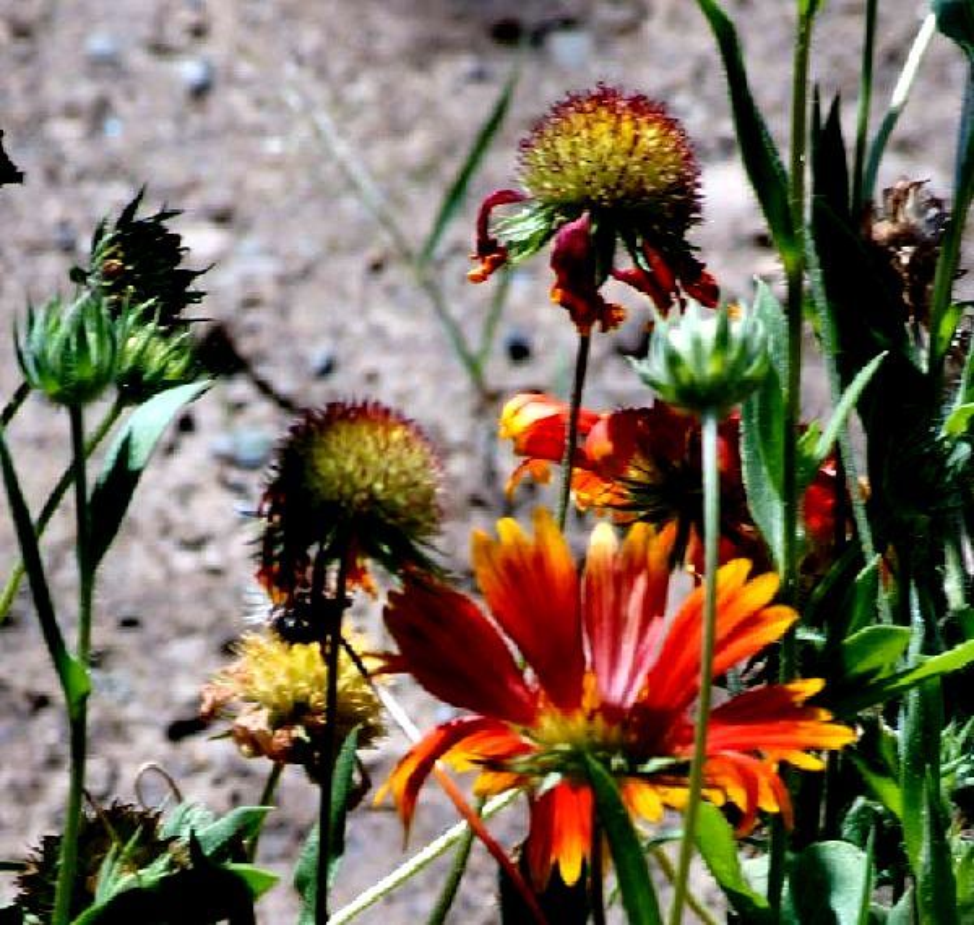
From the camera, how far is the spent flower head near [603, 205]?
The depth is 21.5in.
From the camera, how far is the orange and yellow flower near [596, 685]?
The depth is 19.7in.
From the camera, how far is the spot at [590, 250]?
The depth is 21.0in.
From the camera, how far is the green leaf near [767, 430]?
The depth is 20.2in.
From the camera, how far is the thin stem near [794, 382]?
The depth is 20.1in.
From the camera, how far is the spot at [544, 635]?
The depth is 19.6in.
